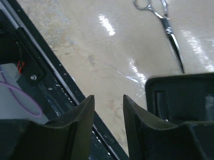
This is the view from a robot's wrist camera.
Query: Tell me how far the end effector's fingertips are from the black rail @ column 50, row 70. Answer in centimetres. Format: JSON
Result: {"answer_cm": 22.7}
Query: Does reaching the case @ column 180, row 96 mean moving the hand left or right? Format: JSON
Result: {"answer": "right"}
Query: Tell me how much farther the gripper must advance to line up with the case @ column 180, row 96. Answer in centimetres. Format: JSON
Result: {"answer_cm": 3.7}
